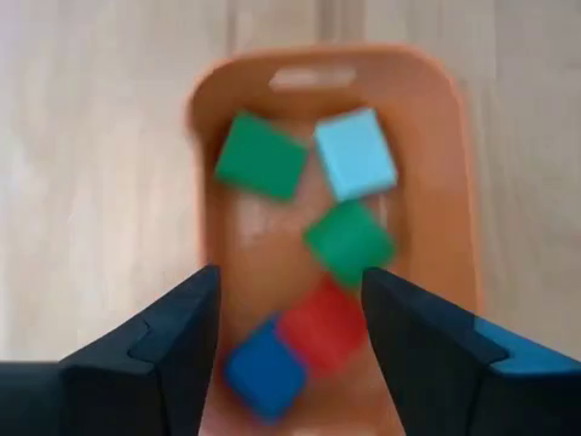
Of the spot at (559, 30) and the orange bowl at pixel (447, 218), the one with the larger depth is the spot at (559, 30).
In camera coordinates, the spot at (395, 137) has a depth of 7.2 inches.
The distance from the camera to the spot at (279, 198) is 6.9 inches.
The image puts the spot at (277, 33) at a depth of 8.1 inches.
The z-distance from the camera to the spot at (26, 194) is 7.4 inches.
